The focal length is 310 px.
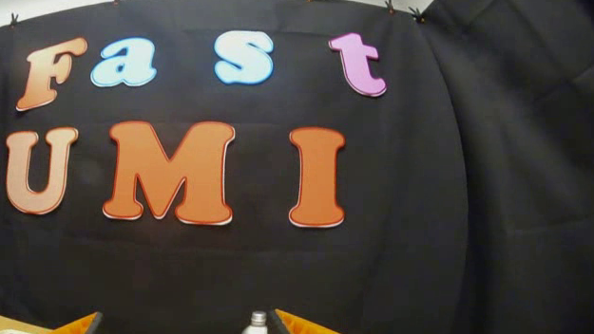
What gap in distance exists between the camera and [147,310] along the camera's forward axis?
690 mm

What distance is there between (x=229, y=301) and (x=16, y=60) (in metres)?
1.303

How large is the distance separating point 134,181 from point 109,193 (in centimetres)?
8.5

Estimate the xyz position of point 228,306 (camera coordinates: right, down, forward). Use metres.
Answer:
(-0.158, 0.422, 0.736)

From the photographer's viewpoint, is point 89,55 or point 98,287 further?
point 89,55

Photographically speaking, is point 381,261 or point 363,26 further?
point 363,26

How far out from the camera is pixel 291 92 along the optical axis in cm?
90.6

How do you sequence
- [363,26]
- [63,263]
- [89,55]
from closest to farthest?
[63,263] → [89,55] → [363,26]

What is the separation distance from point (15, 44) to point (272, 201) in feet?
4.222

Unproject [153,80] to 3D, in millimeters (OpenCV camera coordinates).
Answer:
(-418, -317, 849)

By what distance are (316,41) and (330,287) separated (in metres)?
0.863

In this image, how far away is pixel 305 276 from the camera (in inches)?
31.20

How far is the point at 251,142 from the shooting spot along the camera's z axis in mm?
848

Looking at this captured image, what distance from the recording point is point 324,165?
872 millimetres

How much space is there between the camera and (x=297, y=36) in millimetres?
969

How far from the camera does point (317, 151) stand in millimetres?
877

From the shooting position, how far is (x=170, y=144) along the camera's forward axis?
80.9 cm

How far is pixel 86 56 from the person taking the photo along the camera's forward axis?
0.839m

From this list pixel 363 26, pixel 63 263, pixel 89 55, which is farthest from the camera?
pixel 363 26

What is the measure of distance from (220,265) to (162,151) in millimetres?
392

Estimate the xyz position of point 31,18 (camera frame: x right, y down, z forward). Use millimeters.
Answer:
(-1073, -830, 862)

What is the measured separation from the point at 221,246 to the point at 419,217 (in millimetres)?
591
